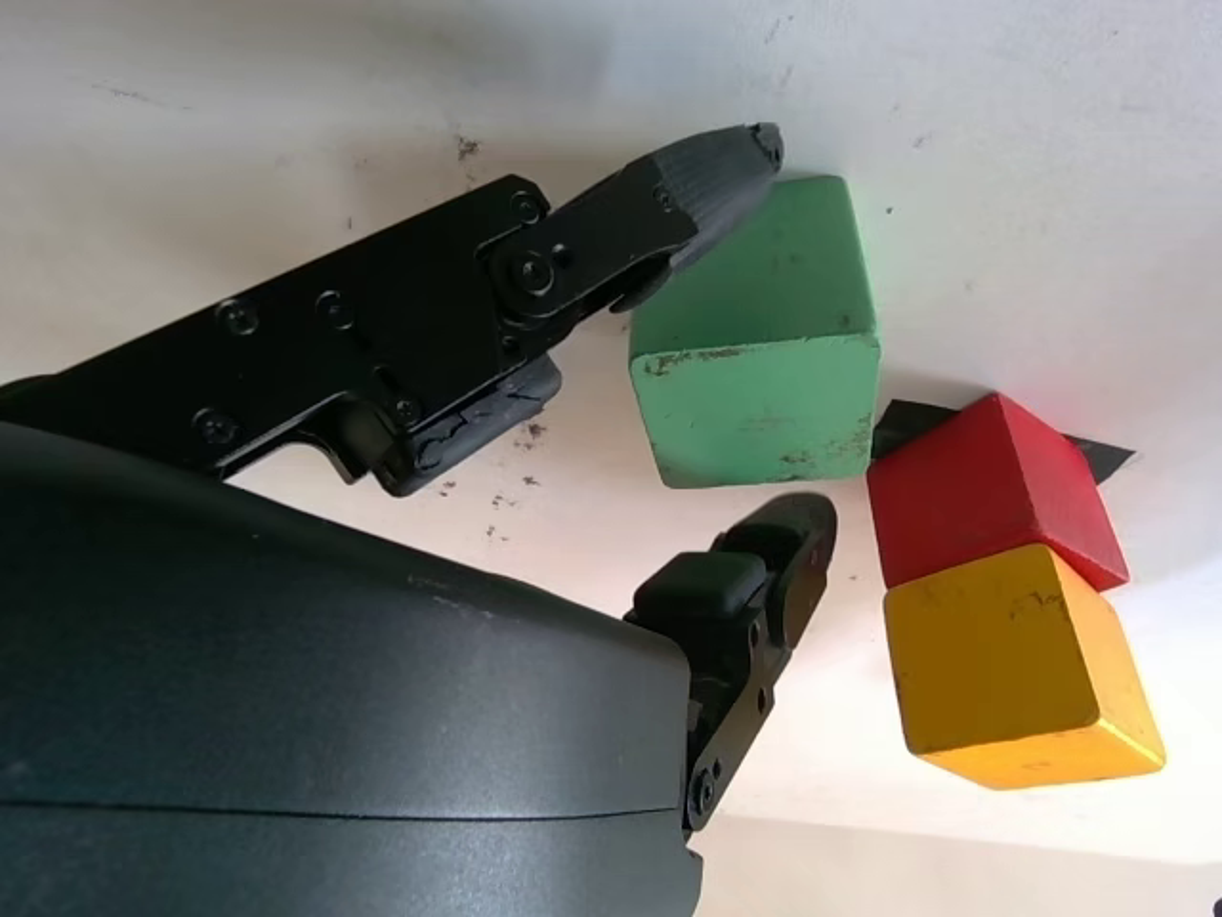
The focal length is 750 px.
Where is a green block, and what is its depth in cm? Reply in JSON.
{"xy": [755, 342], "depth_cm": 14.1}
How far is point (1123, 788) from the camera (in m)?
0.573
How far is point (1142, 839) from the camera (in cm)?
72.5
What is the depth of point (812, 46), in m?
0.143
